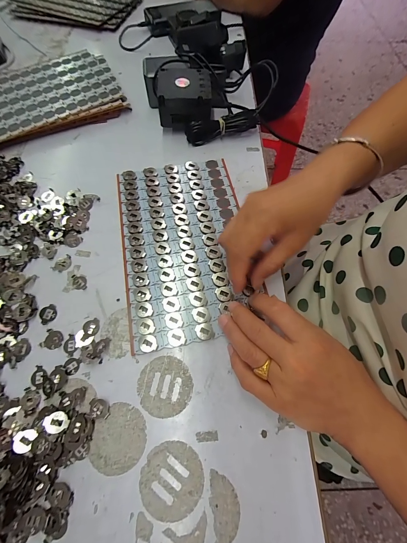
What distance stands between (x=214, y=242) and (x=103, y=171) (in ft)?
0.668

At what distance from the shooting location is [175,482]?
206 mm

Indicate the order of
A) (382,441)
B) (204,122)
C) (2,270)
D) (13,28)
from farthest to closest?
(13,28) > (204,122) > (2,270) > (382,441)

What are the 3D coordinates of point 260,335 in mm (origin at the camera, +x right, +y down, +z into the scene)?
(50, 56, 211)

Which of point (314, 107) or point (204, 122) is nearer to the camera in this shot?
point (204, 122)

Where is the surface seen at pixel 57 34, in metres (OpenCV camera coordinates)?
(-0.314, -0.508, 0.518)

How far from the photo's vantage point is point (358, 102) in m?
1.575

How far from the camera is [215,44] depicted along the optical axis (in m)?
0.387

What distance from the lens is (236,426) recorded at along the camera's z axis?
0.225 metres

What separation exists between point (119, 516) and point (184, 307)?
0.595 feet

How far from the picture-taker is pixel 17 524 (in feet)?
0.630

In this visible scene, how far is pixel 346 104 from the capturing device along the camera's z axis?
157.7 cm

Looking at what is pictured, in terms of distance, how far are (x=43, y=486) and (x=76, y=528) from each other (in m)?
0.042

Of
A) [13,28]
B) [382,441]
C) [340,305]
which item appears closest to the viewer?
[382,441]

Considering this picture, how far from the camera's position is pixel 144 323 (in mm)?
257

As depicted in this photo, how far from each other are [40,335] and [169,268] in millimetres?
153

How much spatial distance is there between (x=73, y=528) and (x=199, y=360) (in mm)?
162

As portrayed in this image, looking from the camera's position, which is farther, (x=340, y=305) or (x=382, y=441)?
(x=340, y=305)

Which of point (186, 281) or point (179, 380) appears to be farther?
point (186, 281)

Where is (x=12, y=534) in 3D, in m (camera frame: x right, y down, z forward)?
(-0.151, 0.207, 0.190)

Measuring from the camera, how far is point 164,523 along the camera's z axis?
196mm

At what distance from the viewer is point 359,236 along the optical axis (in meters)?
0.275

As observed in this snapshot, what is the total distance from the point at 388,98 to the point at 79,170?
397 millimetres
